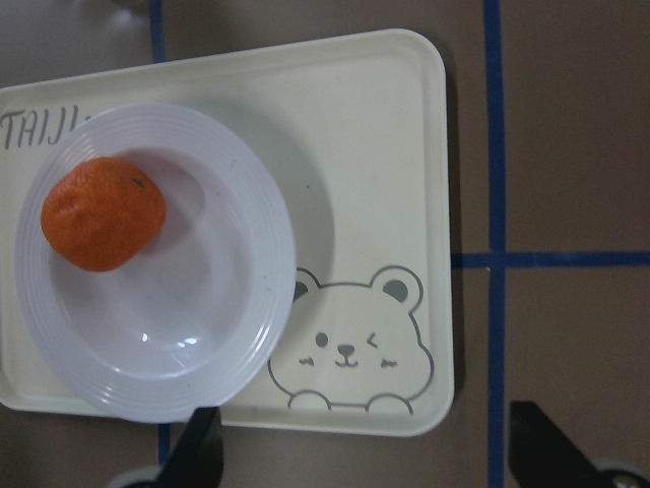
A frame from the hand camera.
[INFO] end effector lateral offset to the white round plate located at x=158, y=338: 14.2 cm to the left
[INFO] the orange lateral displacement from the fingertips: 15.6 cm to the left
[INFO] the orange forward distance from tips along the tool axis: 15.1 cm
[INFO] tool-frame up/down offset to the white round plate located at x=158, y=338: 3.3 cm down
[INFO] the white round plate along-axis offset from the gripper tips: 20.0 cm
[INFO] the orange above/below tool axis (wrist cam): 6.6 cm up
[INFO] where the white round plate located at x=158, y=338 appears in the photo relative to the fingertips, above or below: above
